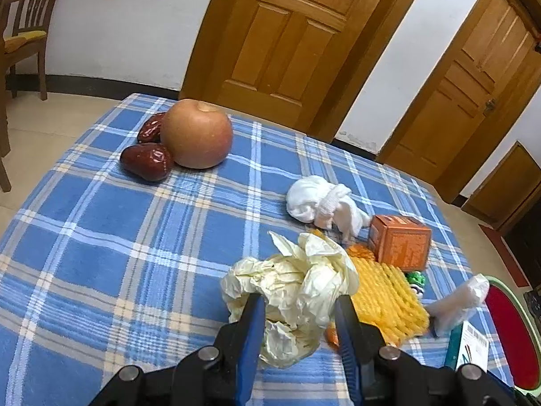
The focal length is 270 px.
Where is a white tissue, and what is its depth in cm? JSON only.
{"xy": [322, 203], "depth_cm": 25.2}
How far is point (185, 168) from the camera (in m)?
0.252
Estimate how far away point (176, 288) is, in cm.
16.9
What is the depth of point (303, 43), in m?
1.381
